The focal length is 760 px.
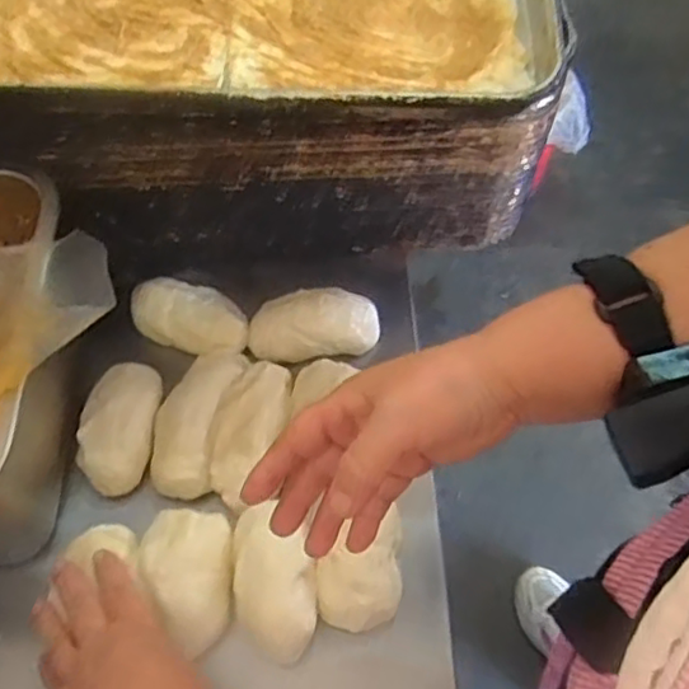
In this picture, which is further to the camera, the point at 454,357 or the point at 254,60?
the point at 254,60

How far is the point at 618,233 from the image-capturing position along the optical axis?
1747 mm

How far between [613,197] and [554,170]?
0.158 metres

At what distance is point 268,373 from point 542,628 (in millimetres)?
799

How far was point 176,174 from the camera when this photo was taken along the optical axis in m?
0.542

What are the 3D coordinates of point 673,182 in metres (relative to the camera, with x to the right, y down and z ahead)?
(0.740, -0.366, 1.744)

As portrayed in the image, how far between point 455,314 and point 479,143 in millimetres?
1155

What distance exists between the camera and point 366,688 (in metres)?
0.504

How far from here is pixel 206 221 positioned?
1.948ft

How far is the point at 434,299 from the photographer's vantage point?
1.659 metres

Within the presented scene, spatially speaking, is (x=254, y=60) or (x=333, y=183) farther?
(x=333, y=183)

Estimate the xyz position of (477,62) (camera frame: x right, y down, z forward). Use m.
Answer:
(0.084, -0.178, 0.482)

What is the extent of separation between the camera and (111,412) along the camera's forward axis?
548mm

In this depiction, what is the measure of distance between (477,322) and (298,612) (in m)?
1.262

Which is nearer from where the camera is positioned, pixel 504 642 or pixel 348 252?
pixel 348 252

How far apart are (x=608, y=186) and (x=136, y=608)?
5.056ft

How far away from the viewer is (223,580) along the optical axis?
494 millimetres

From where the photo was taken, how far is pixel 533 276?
1660mm

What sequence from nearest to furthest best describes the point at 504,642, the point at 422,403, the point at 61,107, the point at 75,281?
the point at 422,403 → the point at 75,281 → the point at 61,107 → the point at 504,642

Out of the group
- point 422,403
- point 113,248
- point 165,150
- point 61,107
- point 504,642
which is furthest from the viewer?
point 504,642

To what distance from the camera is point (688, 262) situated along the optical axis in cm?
35.2

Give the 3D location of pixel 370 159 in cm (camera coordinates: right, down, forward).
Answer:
(1.8, -13.0, 53.3)

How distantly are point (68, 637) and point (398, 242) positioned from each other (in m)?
0.371
